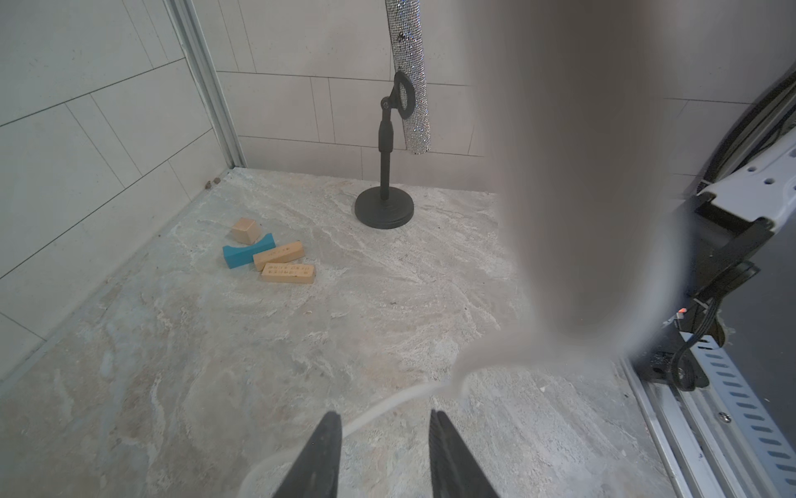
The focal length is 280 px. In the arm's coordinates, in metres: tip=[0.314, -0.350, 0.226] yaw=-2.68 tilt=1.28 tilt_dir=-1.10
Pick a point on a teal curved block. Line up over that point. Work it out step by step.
Teal curved block: pixel (239, 256)
Going straight down, the gripper lands: below the image
Offset right in the image ≈ -0.230 m
Offset up in the image ≈ 0.279 m
Image right, in the arm's axes = (cos(yaw), sin(yaw)) = (cos(-2.68), sin(-2.68)) = (-0.895, -0.445)
Image up, in the arm's axes = (-sin(yaw), cos(yaw)) = (0.445, -0.895)
Move = offset right × image right + offset up × image up = -0.230 × (-0.895, -0.445) + 0.279 × (0.445, -0.895) = (0.330, -0.147) m
Target = tip + move = (0.314, -0.350) + (0.330, -0.147) = (0.644, -0.497) m
Length of the move = √(0.330² + (-0.147)²) = 0.361 m
Lined up before the move (within 0.02 m)? 0.361 ≥ 0.02, so no
